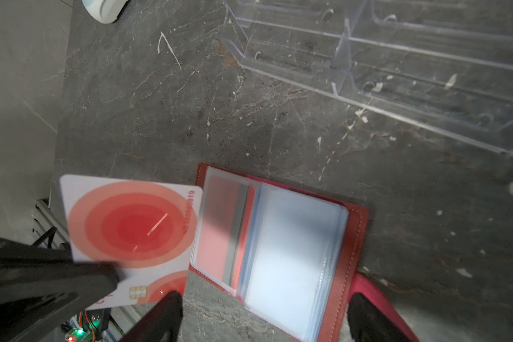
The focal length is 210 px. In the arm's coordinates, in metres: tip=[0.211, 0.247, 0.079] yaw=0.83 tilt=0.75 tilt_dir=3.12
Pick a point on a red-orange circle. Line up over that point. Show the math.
Red-orange circle: pixel (114, 217)
Spot straight below the gripper: (308, 264)
Offset right in the picture ≈ -0.056 m
Offset up in the picture ≈ 0.036 m
Picture right, in the arm's axes = (cos(yaw), sin(yaw)) = (cos(0.83), sin(0.83)) = (0.675, 0.738)
Picture up, in the arm's axes = (-sin(yaw), cos(yaw)) = (-0.738, 0.675)
Move = offset right * picture right + offset up * picture up = -0.056 * (0.675, 0.738) + 0.036 * (-0.738, 0.675) = (-0.064, -0.017) m
Target = tip + move = (0.211, 0.247) + (-0.064, -0.017) = (0.147, 0.230) m
Length of the move = sqrt((-0.064)^2 + (-0.017)^2) = 0.066 m
Already lined up (within 0.02 m)? 0.066 >= 0.02, so no
